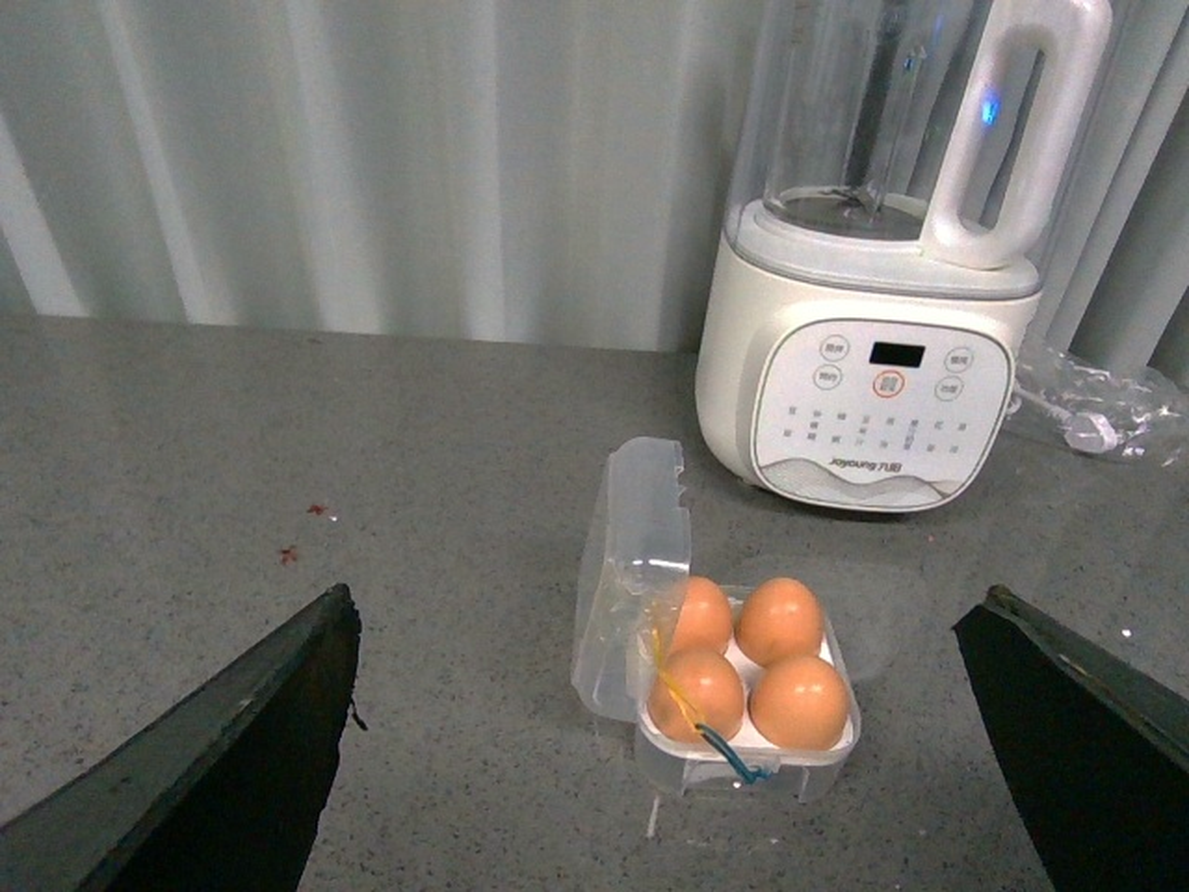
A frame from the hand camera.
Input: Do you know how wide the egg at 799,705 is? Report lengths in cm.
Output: 4.1 centimetres
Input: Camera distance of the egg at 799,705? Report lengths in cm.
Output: 31.3 centimetres
